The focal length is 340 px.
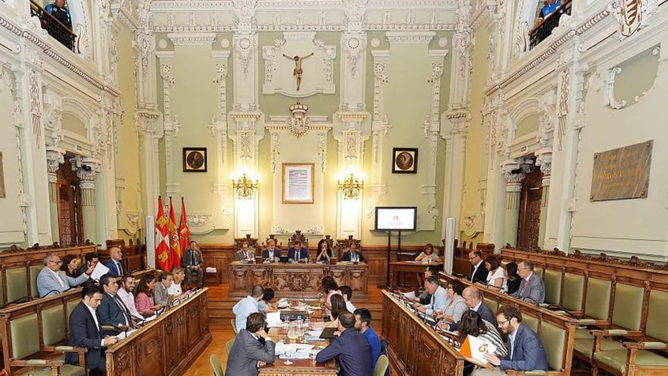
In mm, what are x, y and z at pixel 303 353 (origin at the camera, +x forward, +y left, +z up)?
(3550, 332, -1761)

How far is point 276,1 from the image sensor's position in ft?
32.0

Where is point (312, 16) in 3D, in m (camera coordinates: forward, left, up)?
(9.88, 0.64, 4.82)

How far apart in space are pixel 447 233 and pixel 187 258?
21.1 ft

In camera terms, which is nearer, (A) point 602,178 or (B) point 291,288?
(A) point 602,178

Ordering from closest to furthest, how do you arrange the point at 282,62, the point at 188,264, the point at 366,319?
the point at 366,319 < the point at 188,264 < the point at 282,62

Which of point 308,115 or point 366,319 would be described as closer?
point 366,319

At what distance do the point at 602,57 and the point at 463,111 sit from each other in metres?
4.60

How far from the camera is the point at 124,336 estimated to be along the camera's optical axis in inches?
139

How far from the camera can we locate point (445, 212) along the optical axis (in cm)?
1015

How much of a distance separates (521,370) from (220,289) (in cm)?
717

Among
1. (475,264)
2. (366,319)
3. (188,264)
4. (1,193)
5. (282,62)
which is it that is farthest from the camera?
(282,62)

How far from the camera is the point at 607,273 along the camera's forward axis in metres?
4.66

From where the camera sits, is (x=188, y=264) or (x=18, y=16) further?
(x=188, y=264)

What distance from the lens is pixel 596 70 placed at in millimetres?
5431

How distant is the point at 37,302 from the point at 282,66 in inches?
321

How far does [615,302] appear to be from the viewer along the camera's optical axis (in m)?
4.43

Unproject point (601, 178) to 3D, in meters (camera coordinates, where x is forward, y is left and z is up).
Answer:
(5.15, -3.82, 0.12)

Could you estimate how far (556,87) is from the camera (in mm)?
6207

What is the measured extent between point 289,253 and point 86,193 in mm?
4872

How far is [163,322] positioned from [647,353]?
5538 mm

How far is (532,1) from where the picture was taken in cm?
723

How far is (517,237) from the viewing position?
7818 millimetres
